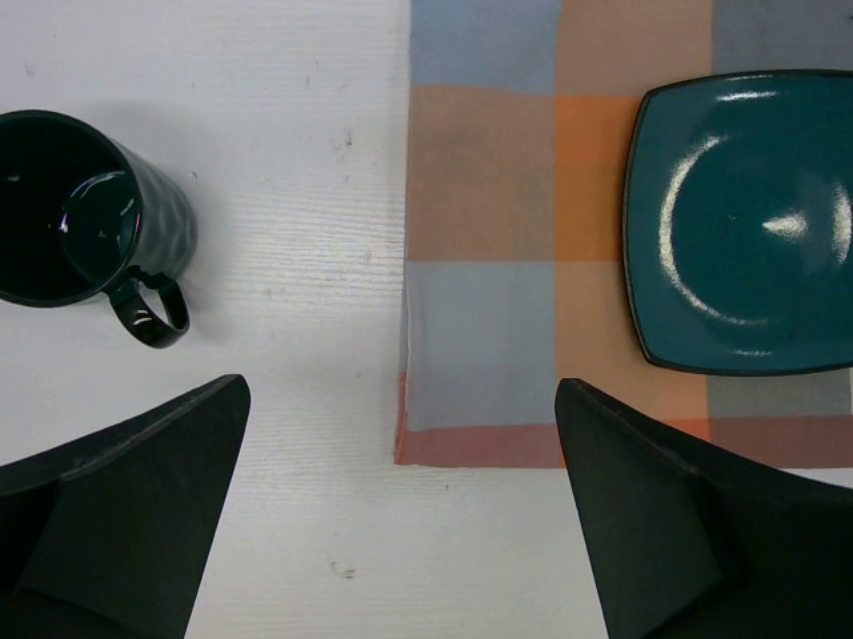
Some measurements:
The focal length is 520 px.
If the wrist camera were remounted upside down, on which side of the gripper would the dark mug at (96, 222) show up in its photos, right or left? Right
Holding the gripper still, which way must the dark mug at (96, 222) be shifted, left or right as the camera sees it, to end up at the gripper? Right
